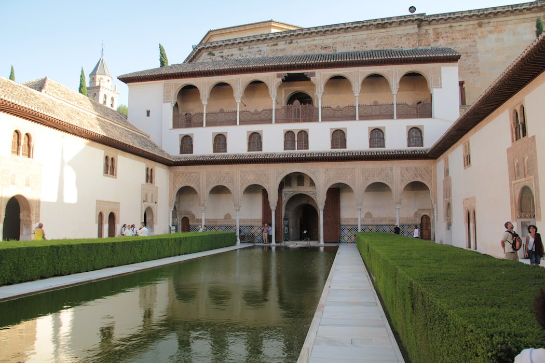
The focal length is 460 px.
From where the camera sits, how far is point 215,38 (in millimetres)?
36531

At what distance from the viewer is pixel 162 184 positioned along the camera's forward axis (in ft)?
79.5

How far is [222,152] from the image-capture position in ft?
83.0

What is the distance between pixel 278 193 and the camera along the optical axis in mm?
25594

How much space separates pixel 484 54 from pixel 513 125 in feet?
61.9

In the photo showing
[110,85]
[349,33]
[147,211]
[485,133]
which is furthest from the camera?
[110,85]

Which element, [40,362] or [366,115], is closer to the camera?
[40,362]

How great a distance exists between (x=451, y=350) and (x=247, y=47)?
33.6 metres

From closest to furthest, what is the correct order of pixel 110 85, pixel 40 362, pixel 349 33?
pixel 40 362
pixel 349 33
pixel 110 85

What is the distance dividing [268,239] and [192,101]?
9.67 meters

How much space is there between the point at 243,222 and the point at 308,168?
16.8 ft

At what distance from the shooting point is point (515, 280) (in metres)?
3.99

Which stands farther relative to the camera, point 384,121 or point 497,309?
point 384,121

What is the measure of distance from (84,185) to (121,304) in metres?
11.0

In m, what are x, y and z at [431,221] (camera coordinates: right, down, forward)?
(8.14, 2.06, 23.33)

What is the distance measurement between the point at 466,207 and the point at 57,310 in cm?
1459

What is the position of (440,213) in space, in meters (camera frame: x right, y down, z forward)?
(8.03, 1.53, 21.80)

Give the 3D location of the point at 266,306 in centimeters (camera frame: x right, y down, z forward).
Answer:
(-10, 202, 737)

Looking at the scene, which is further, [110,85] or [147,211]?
[110,85]

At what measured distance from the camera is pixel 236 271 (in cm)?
1215

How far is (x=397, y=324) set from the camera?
526 centimetres

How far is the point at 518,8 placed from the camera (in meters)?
27.9

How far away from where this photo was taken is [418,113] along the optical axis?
2391 cm
